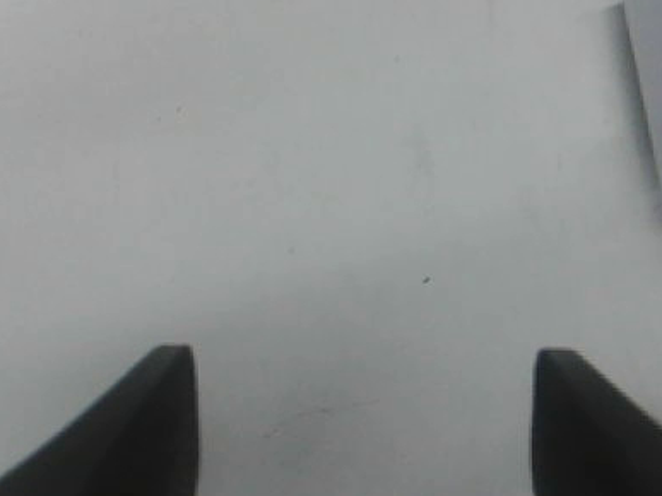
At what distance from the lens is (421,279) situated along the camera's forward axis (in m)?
0.324

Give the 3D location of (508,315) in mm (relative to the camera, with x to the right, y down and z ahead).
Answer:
(70, 27, 338)

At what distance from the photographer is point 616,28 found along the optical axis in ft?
1.125

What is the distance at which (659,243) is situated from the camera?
35.8cm

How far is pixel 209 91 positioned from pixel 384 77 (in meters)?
0.065

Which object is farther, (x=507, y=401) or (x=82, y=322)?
(x=507, y=401)

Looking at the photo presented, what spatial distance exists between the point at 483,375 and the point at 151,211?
5.60 inches

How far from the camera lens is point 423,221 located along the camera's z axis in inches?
12.71

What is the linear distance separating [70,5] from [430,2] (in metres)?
0.129

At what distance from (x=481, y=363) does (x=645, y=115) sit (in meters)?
0.125

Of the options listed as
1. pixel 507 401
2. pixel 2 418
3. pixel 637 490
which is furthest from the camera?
pixel 507 401

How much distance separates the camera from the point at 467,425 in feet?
1.100

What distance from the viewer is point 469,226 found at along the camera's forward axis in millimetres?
329

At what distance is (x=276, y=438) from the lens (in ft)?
1.020

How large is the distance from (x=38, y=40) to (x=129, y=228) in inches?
2.65

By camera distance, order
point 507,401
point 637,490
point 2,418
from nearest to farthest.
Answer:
point 637,490 → point 2,418 → point 507,401

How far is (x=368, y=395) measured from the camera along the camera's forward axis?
321mm

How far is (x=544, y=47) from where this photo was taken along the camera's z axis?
333 millimetres

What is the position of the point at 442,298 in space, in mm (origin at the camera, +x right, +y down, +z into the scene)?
(43, 19, 328)

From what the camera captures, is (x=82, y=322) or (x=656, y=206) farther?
(x=656, y=206)

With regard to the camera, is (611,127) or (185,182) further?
(611,127)

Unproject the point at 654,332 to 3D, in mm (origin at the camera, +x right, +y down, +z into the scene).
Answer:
(136, 36, 360)

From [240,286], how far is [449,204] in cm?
8.6
